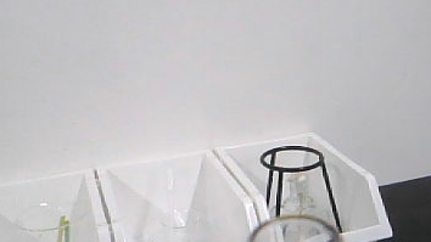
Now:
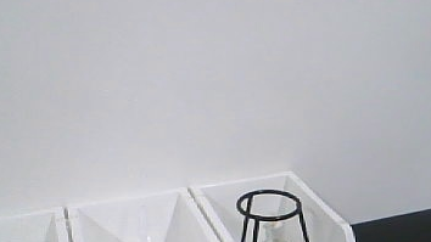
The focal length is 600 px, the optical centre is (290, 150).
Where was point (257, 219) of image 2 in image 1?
[281, 171]
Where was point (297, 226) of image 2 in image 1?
[320, 179]
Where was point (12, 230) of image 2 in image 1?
[45, 190]
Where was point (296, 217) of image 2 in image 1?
[319, 168]
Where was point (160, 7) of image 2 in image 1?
out of view
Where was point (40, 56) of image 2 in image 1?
[66, 18]
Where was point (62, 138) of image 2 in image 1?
[90, 99]
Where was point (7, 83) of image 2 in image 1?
[36, 45]
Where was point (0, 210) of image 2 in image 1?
[33, 172]
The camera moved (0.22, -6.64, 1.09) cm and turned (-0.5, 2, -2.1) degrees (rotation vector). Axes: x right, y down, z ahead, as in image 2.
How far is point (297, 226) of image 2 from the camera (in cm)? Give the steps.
Match in image 1: (320, 179)
Lens distortion: small
Corrected for the turn = (320, 179) rotated by (0.5, -2, 2.1) degrees = (298, 174)
Disparity in y = 174 - 226 = -52 px
Pixels from centre = 174 - 150 = 24 px
Depth = (focal length * move down - pixels from centre * move ahead) / disparity = (600 * (-6.64) - 24 * 1.09) / (-52) = (-3984 - 26.16) / (-52) = -4010.16 / (-52) = 77.1 cm
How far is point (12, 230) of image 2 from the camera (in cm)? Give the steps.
Match in image 1: (45, 190)
Lens distortion: small
Corrected for the turn = (45, 190) rotated by (0.5, -2, 2.1) degrees = (19, 176)
Disparity in y = 176 - 230 = -54 px
Pixels from centre = 176 - 150 = 26 px
Depth = (focal length * move down - pixels from centre * move ahead) / disparity = (600 * (-6.64) - 26 * 1.09) / (-54) = (-3984 - 28.34) / (-54) = -4012.34 / (-54) = 74.3 cm
